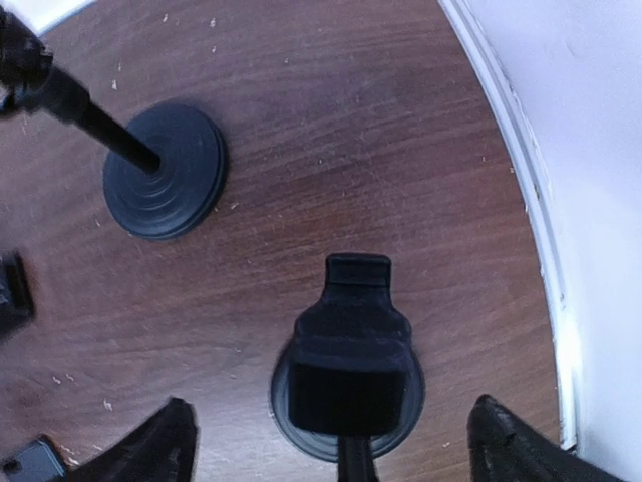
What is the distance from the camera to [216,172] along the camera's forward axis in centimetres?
23.7

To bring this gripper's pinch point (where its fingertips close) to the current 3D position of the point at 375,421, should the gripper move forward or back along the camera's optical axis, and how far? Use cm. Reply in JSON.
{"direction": "back", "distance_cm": 2.7}

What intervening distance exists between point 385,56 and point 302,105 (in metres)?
0.09

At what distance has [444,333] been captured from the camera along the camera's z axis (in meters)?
0.24

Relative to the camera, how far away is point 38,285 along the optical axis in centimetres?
24.7

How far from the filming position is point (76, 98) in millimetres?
127

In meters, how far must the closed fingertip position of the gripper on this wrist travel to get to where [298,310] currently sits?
0.15

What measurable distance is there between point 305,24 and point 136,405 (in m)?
0.36

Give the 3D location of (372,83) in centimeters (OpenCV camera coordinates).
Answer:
(3.8, -12.7, 25.8)

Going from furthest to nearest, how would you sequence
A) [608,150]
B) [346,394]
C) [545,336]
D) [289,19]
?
[289,19], [545,336], [608,150], [346,394]

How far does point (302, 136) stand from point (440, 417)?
0.24 m

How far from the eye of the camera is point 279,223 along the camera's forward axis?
248 mm

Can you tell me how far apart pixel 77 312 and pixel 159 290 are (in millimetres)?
95

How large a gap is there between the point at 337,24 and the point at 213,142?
155 mm

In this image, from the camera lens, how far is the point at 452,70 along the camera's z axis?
259 millimetres

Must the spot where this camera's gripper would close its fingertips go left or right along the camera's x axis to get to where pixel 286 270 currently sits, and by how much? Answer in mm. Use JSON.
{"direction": "left", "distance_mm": 30}

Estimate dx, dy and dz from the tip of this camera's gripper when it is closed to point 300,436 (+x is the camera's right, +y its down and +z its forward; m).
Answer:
(-0.020, 0.088, 0.125)

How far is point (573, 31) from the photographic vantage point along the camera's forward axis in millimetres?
189

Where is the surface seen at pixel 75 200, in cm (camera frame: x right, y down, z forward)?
(-23.1, -3.5, 25.4)

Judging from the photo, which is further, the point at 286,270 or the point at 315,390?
the point at 286,270

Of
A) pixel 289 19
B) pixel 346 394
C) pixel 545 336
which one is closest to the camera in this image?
pixel 346 394

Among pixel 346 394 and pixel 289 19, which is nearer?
pixel 346 394

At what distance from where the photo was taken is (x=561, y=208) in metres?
0.27

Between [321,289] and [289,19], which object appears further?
[289,19]

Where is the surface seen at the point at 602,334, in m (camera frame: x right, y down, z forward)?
(0.262, 0.091, 0.240)

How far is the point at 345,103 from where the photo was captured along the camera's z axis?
25.6cm

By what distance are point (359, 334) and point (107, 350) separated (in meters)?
0.27
